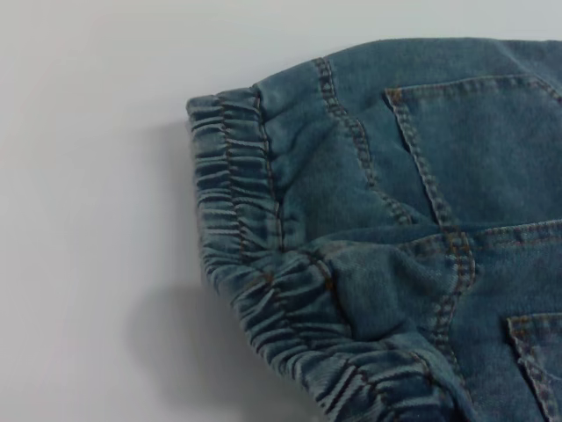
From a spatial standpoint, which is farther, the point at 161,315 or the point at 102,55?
the point at 102,55

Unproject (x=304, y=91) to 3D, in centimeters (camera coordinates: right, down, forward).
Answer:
(1.7, -7.2, 31.9)

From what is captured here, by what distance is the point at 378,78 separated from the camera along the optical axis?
0.339m

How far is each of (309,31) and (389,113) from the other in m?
0.093

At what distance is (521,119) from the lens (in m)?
0.339

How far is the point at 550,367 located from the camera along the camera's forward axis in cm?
25.7

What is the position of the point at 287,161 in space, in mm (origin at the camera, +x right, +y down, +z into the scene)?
(7, -29, 293)

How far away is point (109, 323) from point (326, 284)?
102mm

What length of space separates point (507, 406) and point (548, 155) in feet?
0.514

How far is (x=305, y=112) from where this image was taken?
0.312 meters

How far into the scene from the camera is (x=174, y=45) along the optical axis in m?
0.351

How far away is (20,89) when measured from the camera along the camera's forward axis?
31.8 cm

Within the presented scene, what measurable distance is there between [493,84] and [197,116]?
198mm

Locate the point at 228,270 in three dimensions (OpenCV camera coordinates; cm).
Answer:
(-2.2, 2.7, 25.3)

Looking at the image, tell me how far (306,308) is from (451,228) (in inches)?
3.84

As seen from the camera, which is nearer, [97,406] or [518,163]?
[97,406]

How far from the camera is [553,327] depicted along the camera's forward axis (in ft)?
0.876

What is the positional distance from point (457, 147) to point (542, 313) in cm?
10.7

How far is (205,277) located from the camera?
26.6cm

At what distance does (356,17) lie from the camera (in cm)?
38.6
